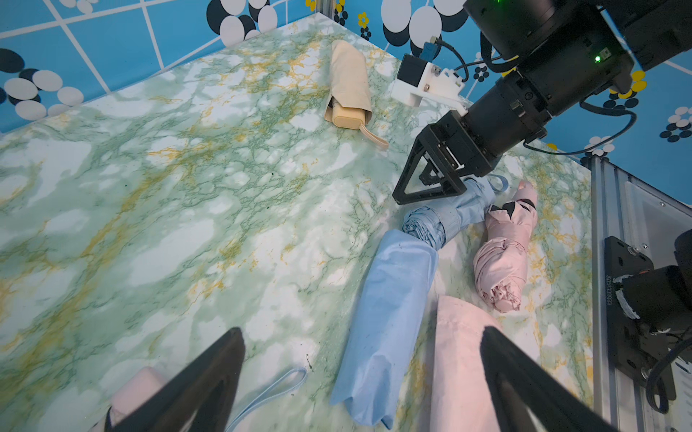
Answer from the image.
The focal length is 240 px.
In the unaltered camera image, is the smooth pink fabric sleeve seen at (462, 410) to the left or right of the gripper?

Right

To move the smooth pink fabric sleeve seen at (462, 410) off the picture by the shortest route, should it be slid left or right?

Right

